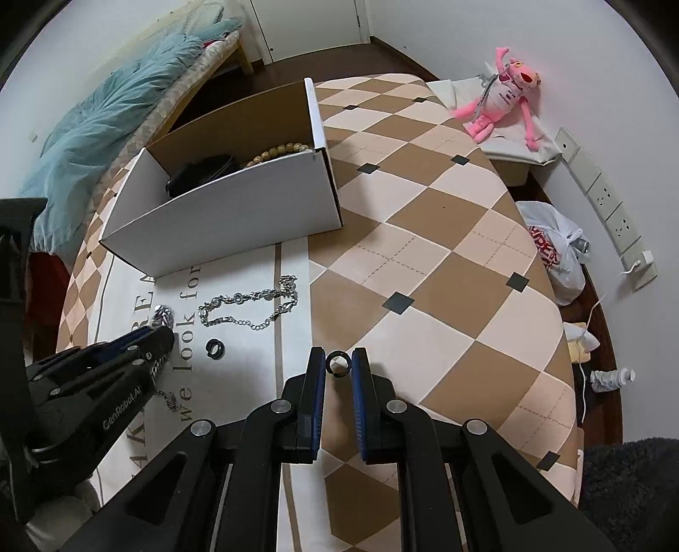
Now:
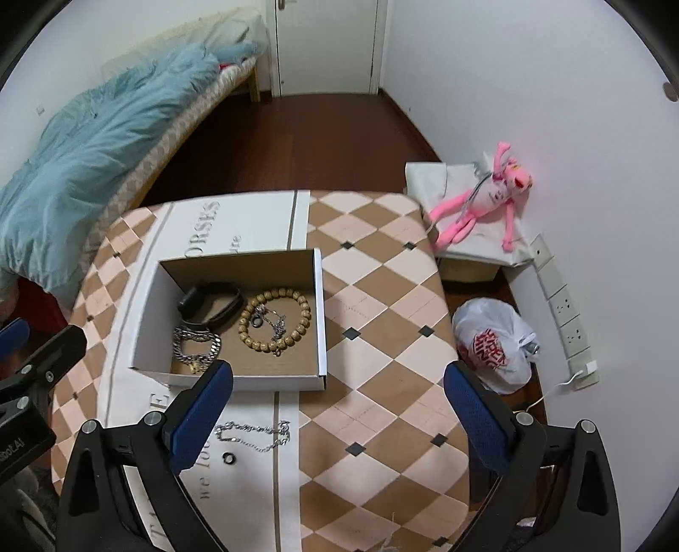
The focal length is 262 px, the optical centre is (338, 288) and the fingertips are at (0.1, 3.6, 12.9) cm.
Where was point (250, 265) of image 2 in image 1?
[241, 122]
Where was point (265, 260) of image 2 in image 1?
[255, 107]
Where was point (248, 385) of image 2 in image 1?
[233, 212]
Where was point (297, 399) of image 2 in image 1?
[305, 246]
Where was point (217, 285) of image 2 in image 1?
[208, 161]
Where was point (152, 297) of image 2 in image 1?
[134, 175]
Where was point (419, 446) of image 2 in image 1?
[492, 291]
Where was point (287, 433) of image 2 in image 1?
[293, 292]
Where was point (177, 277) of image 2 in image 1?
[165, 162]
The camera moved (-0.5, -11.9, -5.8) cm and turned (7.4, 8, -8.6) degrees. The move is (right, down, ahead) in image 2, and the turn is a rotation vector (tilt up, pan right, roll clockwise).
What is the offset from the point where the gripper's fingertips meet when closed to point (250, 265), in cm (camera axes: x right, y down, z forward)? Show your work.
In image 1: (241, 122)
Lens distortion: too large to triangulate
Depth by eye: about 25.4 cm
Right of the camera: about -8.9 cm
Down from the camera: about -2.4 cm
Offset = (right, down, depth) - fingertips = (-8.9, -2.4, 25.4) - (0.1, 3.6, 12.9) = (-9.0, -6.0, 12.5) cm
Between the fingers? no
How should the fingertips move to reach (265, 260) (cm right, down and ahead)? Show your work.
In image 1: (255, 107)
Lens distortion: too large to triangulate
Depth by eye: about 25.0 cm
Right of the camera = (x - centre x) * depth / focal length = (265 - 338) * 25.0 / 262 = -7.0 cm
Down from the camera = (y - centre y) * depth / focal length = (260 - 288) * 25.0 / 262 = -2.7 cm
Offset = (right, down, depth) - fingertips = (-7.0, -2.7, 25.0) - (0.1, 3.6, 12.9) = (-7.1, -6.3, 12.1) cm
Between the fingers? no
